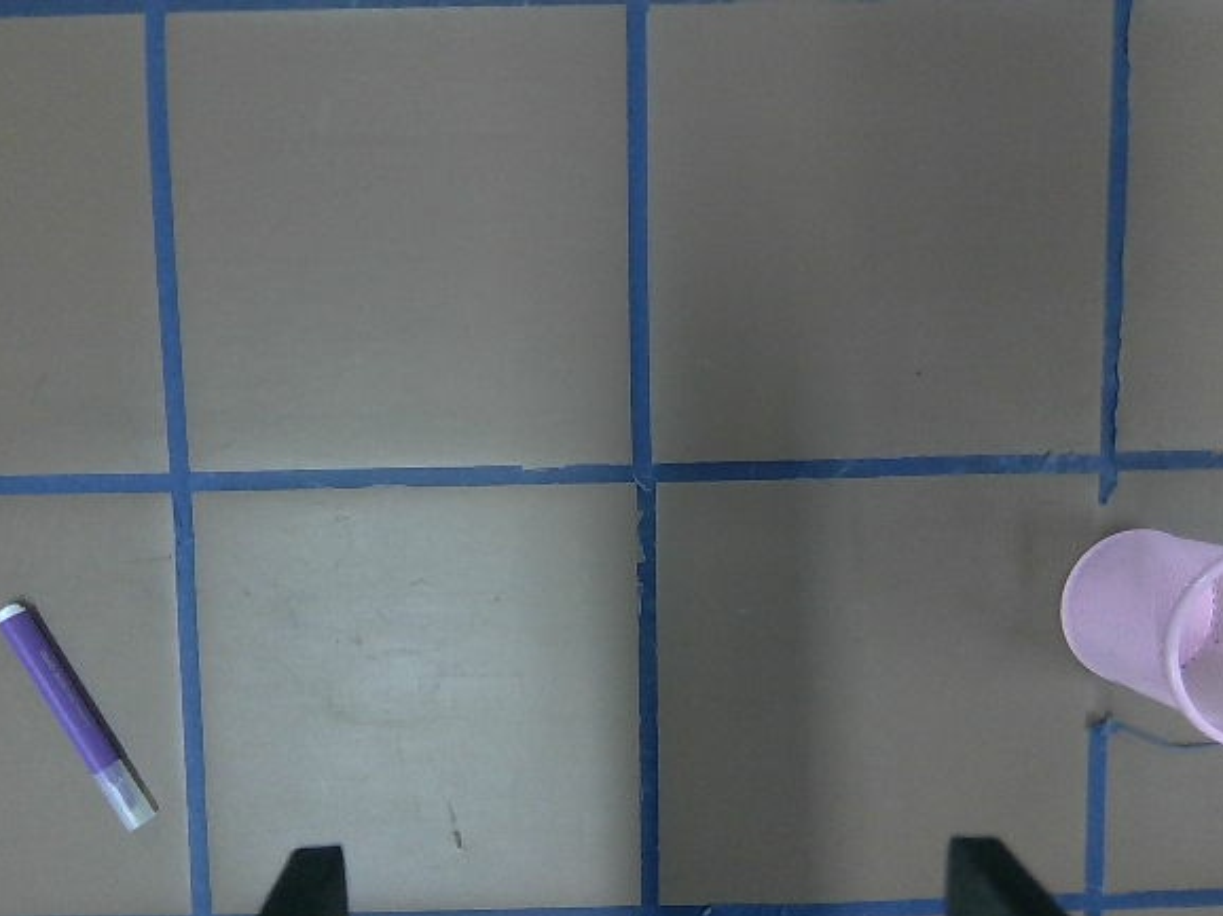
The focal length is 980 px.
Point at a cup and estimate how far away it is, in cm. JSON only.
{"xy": [1162, 637], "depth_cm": 42.1}
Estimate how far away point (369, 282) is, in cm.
49.9
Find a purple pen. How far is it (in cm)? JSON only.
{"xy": [75, 713], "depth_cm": 51.2}
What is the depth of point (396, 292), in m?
0.50
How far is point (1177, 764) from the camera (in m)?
0.52
